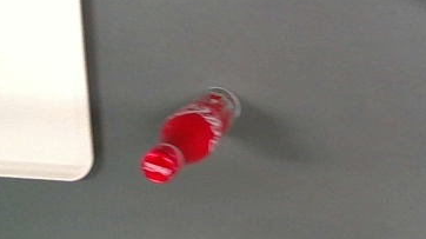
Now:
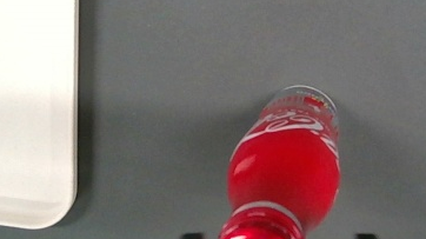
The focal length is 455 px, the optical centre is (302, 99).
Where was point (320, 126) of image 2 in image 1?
[208, 110]
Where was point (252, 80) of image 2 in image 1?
[187, 86]
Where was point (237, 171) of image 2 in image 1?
[162, 133]
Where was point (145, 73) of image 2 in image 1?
[126, 86]
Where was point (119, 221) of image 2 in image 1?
[120, 173]
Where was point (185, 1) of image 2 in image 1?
[145, 43]
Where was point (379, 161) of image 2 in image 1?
[265, 128]
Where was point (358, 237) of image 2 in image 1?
on the gripper
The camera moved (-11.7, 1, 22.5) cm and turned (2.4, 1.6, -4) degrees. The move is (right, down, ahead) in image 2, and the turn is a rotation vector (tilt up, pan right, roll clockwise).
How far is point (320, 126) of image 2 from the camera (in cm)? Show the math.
Same point in image 1: (208, 110)
Lens distortion: small
Corrected for the turn = (208, 110) rotated by (-2.4, -1.6, 4) degrees = (193, 122)
Parallax in x = 193 − 320 = -127 px
Pixels from centre = 193 − 302 = -109 px
Depth = (focal length × move right − pixels from centre × move ahead) ÷ parallax = (455 × (-11.7) − (-109) × 22.5) ÷ (-127) = (-5323.5 − (-2452.5)) ÷ (-127) = -2871 ÷ (-127) = 22.6 cm
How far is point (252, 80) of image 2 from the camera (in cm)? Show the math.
Same point in image 1: (187, 86)
Lens distortion: small
Corrected for the turn = (187, 86) rotated by (-2.4, -1.6, 4) degrees = (174, 97)
Parallax in x = 174 − 252 = -78 px
Pixels from centre = 174 − 302 = -128 px
Depth = (focal length × move right − pixels from centre × move ahead) ÷ parallax = (455 × (-11.7) − (-128) × 22.5) ÷ (-78) = (-5323.5 − (-2880)) ÷ (-78) = -2443.5 ÷ (-78) = 31.3 cm
